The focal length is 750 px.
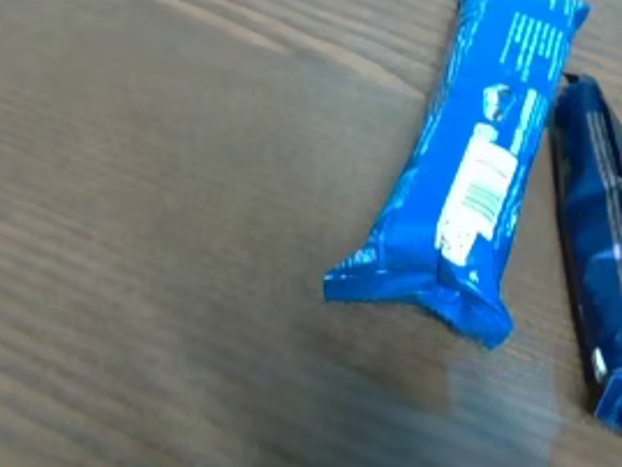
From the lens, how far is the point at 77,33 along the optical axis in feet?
0.991

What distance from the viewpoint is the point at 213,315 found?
9.36 inches

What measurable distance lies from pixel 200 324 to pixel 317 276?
1.68 inches

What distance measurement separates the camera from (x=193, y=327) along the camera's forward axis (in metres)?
0.235

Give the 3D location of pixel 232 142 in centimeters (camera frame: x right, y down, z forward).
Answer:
(-2.9, -3.4, 28.1)

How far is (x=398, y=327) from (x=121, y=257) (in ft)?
0.304

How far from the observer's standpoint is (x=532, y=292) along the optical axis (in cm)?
26.1

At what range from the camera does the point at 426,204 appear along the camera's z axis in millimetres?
224

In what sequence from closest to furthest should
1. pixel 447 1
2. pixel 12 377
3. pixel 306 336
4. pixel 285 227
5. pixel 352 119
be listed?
pixel 12 377 → pixel 306 336 → pixel 285 227 → pixel 352 119 → pixel 447 1

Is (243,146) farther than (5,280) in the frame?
Yes

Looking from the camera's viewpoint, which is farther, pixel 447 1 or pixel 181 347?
pixel 447 1

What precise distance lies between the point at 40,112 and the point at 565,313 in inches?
7.91

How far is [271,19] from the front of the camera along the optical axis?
1.064 feet

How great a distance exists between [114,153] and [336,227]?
0.274ft

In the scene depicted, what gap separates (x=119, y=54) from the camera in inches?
11.78

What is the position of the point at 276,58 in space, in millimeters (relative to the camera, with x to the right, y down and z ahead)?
(-14, -73, 311)

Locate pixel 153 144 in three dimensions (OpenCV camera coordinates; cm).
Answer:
(-5.7, -3.3, 27.4)

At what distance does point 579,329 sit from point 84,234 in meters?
0.169

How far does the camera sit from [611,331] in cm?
23.0

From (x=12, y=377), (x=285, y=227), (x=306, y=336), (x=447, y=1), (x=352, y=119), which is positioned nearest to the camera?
(x=12, y=377)

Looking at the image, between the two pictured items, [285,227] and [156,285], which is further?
[285,227]

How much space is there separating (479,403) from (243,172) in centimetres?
11.4

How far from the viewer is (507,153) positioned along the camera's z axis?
24.0 centimetres
